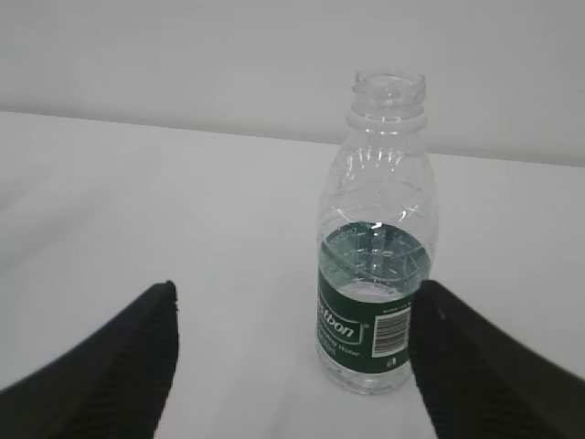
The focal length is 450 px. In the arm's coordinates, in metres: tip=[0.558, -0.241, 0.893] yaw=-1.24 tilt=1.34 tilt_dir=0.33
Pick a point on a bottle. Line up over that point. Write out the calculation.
Bottle: pixel (377, 248)
Where the gripper would land: below the picture
Error right in the picture: about 0.040 m
Error up in the picture: about 0.065 m
Picture right, in the arm's axes = (cos(yaw), sin(yaw)) = (cos(-1.24), sin(-1.24)) = (0.325, -0.946)
Picture up, in the arm's axes = (-sin(yaw), cos(yaw)) = (0.946, 0.325)
Move = error right * picture right + error up * picture up = 0.040 * (0.325, -0.946) + 0.065 * (0.946, 0.325) = (0.074, -0.017) m
Target = tip + move = (0.558, -0.241) + (0.074, -0.017) = (0.632, -0.258) m
Distance to move = sqrt(0.074^2 + (-0.017)^2) = 0.076 m
Lined up before moving (within 0.02 m)? 0.076 >= 0.02, so no
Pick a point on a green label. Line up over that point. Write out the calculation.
Green label: pixel (371, 328)
Where the gripper would land: below the picture
Error right in the picture: about 0.041 m
Error up in the picture: about 0.055 m
Picture right, in the arm's axes = (cos(yaw), sin(yaw)) = (cos(-1.24), sin(-1.24)) = (0.325, -0.946)
Picture up, in the arm's axes = (-sin(yaw), cos(yaw)) = (0.946, 0.325)
Move = error right * picture right + error up * picture up = 0.041 * (0.325, -0.946) + 0.055 * (0.946, 0.325) = (0.065, -0.021) m
Target = tip + move = (0.558, -0.241) + (0.065, -0.021) = (0.623, -0.262) m
Distance to move = sqrt(0.065^2 + (-0.021)^2) = 0.068 m
Lined up before moving (within 0.02 m)? 0.068 >= 0.02, so no
